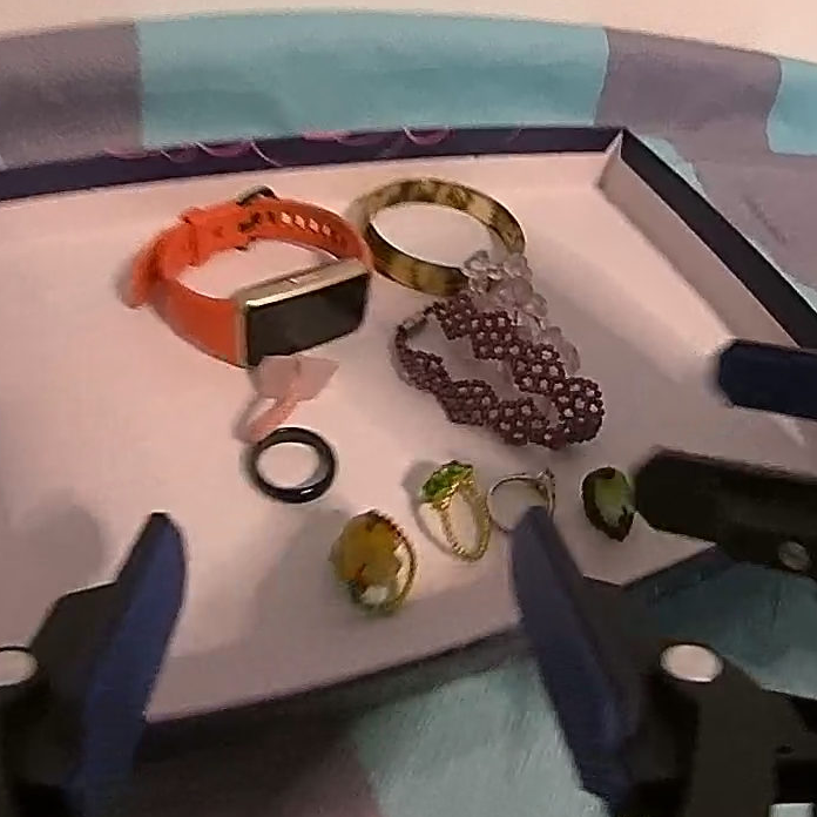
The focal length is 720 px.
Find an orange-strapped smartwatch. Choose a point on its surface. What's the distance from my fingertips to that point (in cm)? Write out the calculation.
Where the fingertips would meet: at (344, 530), depth: about 13.1 cm
Orange-strapped smartwatch: at (277, 318), depth: about 20.0 cm
Forward = object depth - fingertip depth = 20.0 - 13.1 = 6.9 cm
Right of the fingertips: about -1.9 cm
Down from the fingertips: about -4.1 cm
Total distance = sqrt(forward^2 + right^2 + down^2) = sqrt(6.9^2 + (-1.9)^2 + (-4.1)^2) = 8.2 cm
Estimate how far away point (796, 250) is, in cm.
30.3
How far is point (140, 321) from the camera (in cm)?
21.7
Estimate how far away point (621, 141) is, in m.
0.298
